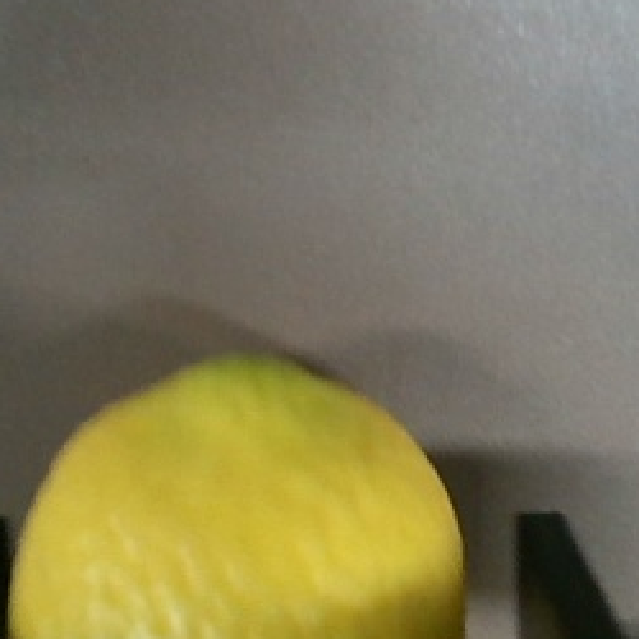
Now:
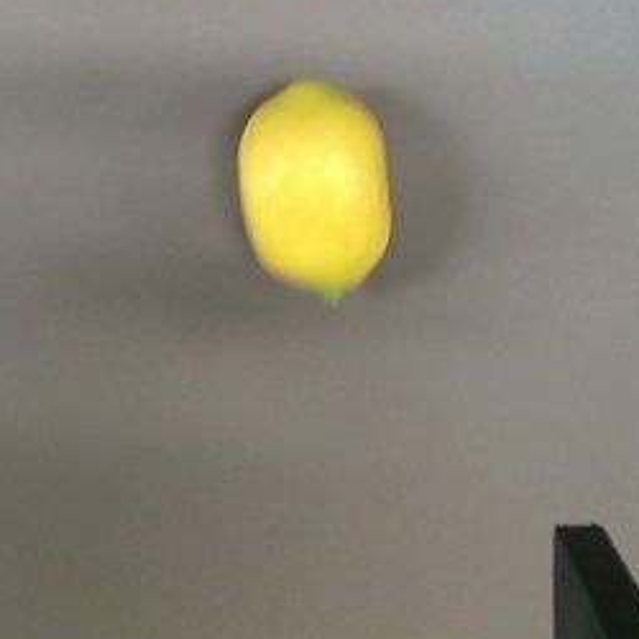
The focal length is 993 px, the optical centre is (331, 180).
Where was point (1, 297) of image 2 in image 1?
out of view
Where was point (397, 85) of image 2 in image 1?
[469, 364]
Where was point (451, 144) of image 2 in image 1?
[593, 522]
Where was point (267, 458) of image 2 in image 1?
out of view
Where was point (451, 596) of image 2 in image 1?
out of view
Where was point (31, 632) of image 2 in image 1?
out of view
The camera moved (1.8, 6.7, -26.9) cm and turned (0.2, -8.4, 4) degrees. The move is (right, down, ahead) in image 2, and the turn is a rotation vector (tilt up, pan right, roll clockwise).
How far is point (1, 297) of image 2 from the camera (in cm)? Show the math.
Match in image 1: out of view, so can't triangulate
Depth ~ 45.7 cm
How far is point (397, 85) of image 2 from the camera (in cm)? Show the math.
Match in image 1: (469, 364)
Lens distortion: small
Corrected for the turn = (469, 364) rotated by (-0.2, 8.4, -4) degrees = (635, 358)
Disparity in y = 358 - 85 = 273 px
Pixels from centre = 358 - 180 = 178 px
Depth = (focal length * move down - pixels from centre * move ahead) / disparity = (993 * 6.7 - 178 * (-26.9)) / 273 = (6653.1 - (-4788.2)) / 273 = 11441.3 / 273 = 41.9 cm
